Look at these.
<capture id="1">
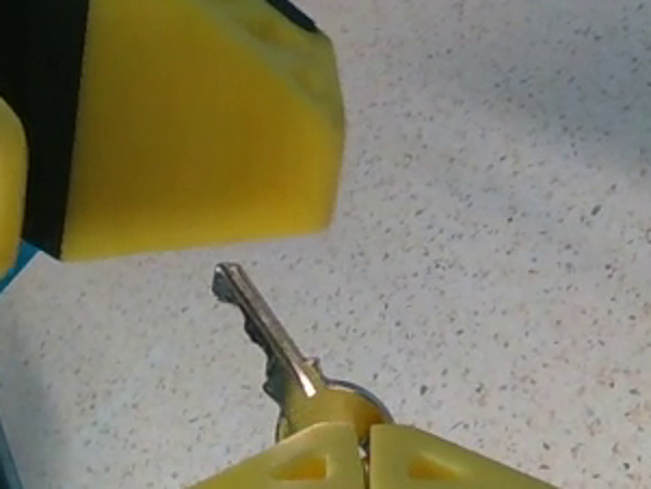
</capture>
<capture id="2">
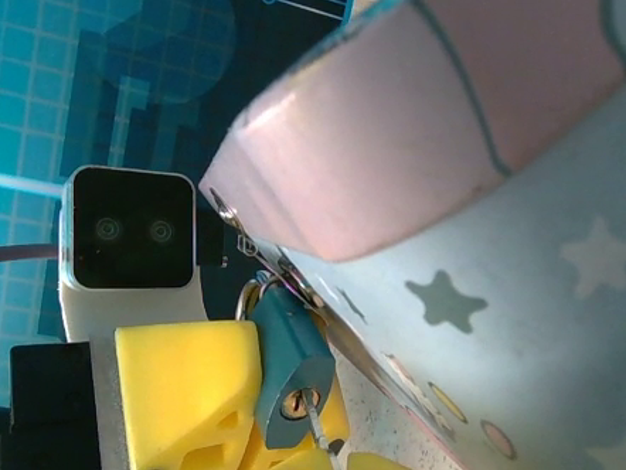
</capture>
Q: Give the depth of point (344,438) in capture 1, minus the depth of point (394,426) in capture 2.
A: -9.3 inches
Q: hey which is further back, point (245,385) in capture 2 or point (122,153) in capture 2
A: Point (122,153) in capture 2
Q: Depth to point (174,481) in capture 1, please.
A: 16.8 inches
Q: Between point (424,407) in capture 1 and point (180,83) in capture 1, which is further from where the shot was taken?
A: Point (424,407) in capture 1
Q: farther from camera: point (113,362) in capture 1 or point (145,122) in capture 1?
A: Point (113,362) in capture 1
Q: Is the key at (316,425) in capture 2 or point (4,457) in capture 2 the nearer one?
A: The key at (316,425) in capture 2
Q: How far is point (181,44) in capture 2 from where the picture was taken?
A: 27.6 inches
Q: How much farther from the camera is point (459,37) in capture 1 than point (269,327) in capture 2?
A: 14.3 inches
